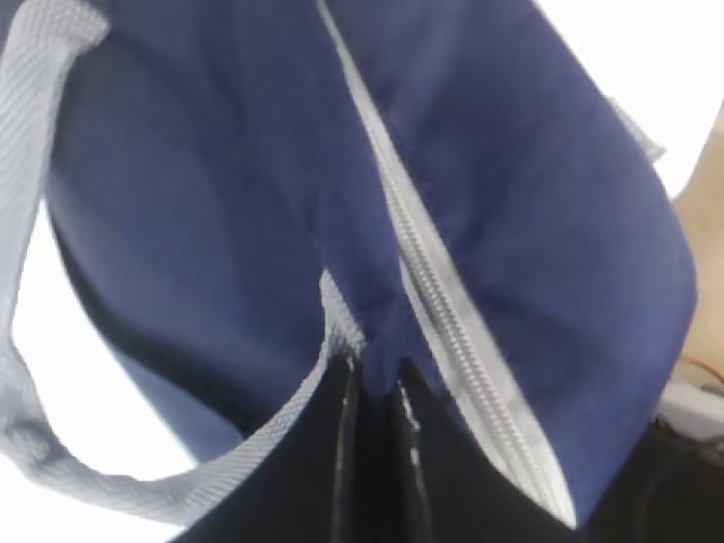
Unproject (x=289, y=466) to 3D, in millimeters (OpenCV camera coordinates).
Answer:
(-10, 30, 77)

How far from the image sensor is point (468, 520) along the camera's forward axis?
65 mm

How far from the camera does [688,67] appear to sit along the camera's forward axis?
1.223 ft

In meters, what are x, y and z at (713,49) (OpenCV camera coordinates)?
(0.236, -0.137, 0.377)

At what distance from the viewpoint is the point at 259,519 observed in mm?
65

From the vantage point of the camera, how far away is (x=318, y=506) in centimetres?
6.9

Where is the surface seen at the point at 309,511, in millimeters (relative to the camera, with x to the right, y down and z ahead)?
(-6, 31, 67)

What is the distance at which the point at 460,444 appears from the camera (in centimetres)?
8.3

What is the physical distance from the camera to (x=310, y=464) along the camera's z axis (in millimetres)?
78

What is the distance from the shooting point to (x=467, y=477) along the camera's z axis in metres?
0.07

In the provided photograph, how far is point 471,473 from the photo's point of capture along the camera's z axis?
7.6 centimetres

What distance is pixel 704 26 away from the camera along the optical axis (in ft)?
1.25
